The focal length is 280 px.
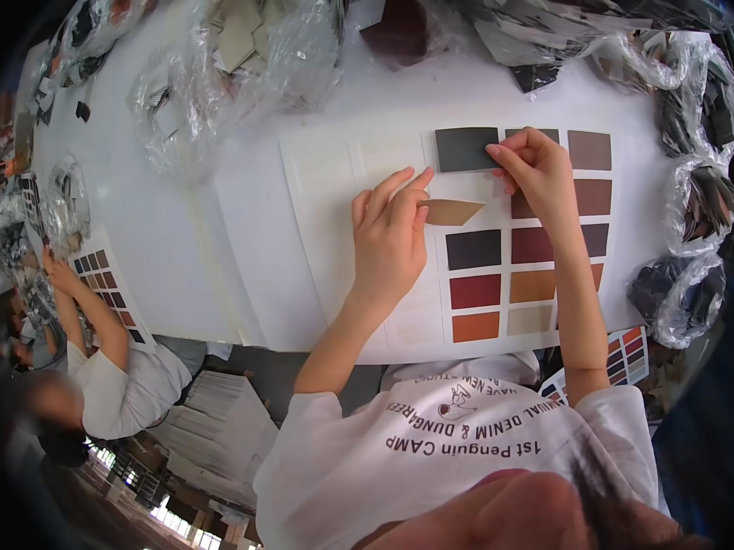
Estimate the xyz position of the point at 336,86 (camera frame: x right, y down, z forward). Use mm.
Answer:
(-38, -212, 263)

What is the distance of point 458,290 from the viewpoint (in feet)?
1.163

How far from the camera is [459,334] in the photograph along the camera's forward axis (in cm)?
38.3

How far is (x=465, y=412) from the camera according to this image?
10.61 inches

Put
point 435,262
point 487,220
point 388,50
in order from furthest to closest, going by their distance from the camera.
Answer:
point 435,262 > point 487,220 > point 388,50

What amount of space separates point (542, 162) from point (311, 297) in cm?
33.9

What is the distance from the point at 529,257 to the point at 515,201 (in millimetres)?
76

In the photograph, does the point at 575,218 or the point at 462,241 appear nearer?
the point at 575,218

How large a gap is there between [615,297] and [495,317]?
0.201 metres

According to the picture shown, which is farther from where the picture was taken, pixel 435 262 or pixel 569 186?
pixel 435 262

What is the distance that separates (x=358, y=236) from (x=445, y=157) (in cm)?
12.7

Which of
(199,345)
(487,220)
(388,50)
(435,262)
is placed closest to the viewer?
(388,50)

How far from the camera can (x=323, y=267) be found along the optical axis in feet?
1.232

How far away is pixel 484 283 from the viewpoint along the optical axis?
1.124ft

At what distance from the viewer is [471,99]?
247 mm

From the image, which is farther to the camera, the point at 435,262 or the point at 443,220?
the point at 435,262

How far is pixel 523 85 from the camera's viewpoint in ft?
0.720

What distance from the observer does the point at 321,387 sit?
1.194 ft

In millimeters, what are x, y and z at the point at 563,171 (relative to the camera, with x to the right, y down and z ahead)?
(181, -98, 202)

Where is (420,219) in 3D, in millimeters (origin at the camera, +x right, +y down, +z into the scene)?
(49, -51, 249)

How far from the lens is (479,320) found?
369 millimetres

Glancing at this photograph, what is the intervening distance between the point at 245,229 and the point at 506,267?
35.7cm

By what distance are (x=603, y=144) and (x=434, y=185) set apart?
0.232 m
